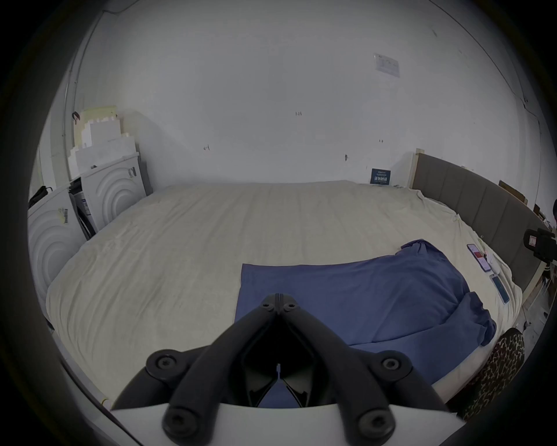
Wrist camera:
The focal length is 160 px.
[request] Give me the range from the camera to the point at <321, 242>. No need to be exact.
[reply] 49 centimeters
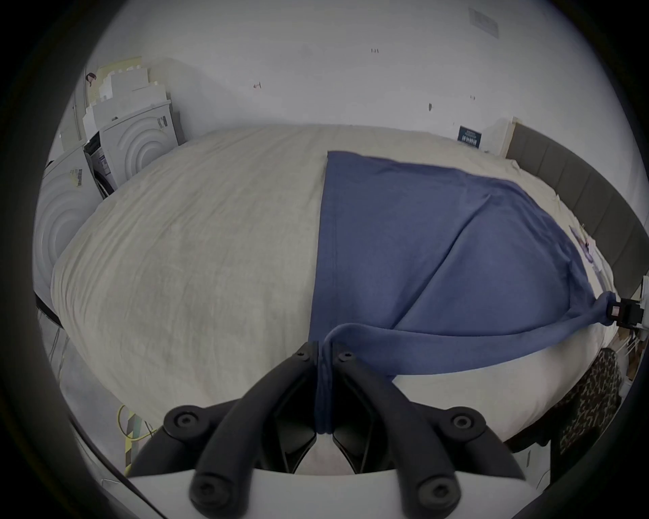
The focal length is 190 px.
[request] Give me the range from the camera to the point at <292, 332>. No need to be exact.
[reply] 14 centimeters
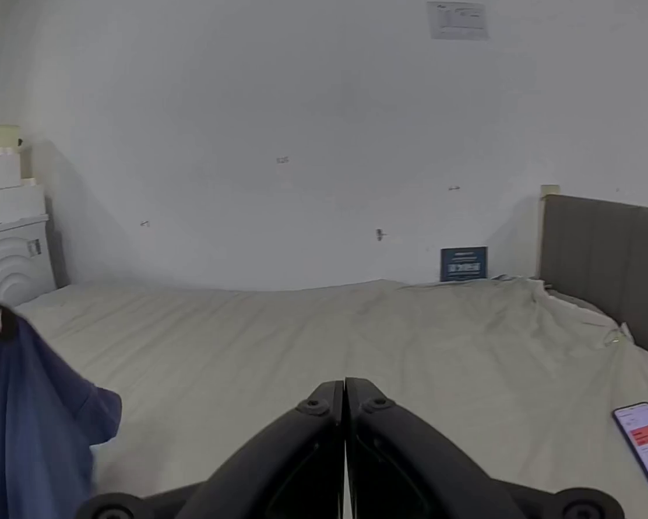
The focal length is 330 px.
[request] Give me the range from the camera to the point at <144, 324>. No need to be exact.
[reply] 88 centimeters
